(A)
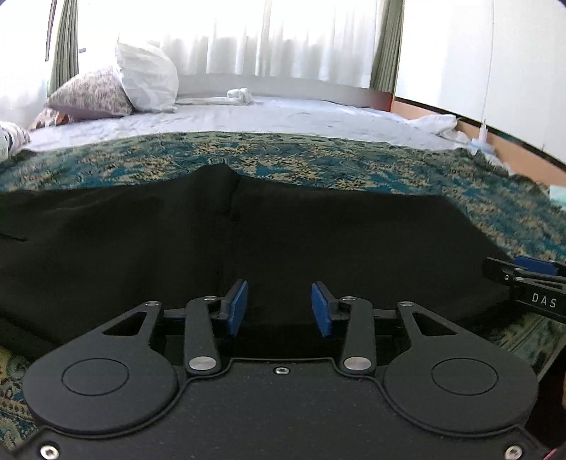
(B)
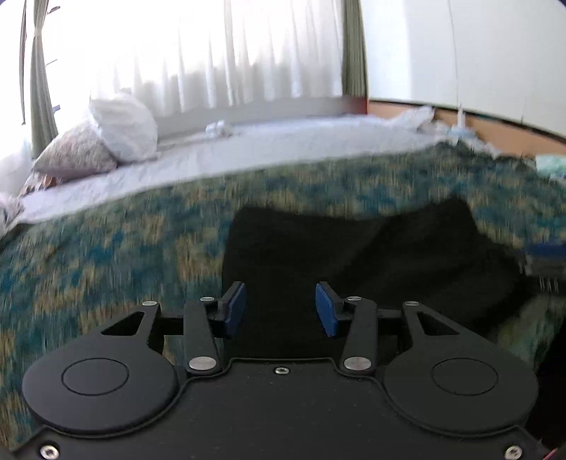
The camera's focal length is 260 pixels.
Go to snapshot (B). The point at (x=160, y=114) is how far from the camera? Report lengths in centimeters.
The image puts the point at (x=160, y=114) at a depth of 146.3 cm.

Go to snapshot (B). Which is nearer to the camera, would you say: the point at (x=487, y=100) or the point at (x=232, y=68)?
Between the point at (x=487, y=100) and the point at (x=232, y=68), the one that comes first in depth is the point at (x=487, y=100).

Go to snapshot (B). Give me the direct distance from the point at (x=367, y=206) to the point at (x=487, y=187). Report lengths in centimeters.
The distance separating the point at (x=367, y=206) and the point at (x=487, y=187) is roughly 32.1 cm.

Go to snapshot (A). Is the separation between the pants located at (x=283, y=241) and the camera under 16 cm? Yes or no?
No

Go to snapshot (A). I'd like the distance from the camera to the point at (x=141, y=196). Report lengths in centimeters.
The point at (x=141, y=196) appears at a camera distance of 26.3 cm.

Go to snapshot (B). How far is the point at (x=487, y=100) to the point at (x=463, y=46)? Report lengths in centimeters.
The vector from the point at (x=487, y=100) to the point at (x=463, y=46) has a length of 29.0 cm.

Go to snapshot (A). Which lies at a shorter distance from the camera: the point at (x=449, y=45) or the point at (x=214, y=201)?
The point at (x=449, y=45) and the point at (x=214, y=201) differ in depth, and the closer of them is the point at (x=214, y=201).

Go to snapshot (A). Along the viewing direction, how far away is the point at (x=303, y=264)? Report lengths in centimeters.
The point at (x=303, y=264) sits 21.6 cm from the camera.

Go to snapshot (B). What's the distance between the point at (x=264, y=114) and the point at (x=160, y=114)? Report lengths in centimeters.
distance from the point at (x=264, y=114) to the point at (x=160, y=114) is roughly 69.5 cm

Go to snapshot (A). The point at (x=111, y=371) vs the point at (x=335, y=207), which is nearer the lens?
The point at (x=111, y=371) and the point at (x=335, y=207) differ in depth, and the closer of them is the point at (x=111, y=371).

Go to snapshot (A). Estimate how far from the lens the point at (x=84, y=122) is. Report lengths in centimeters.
The distance between the lens and the point at (x=84, y=122) is 79.3 cm.

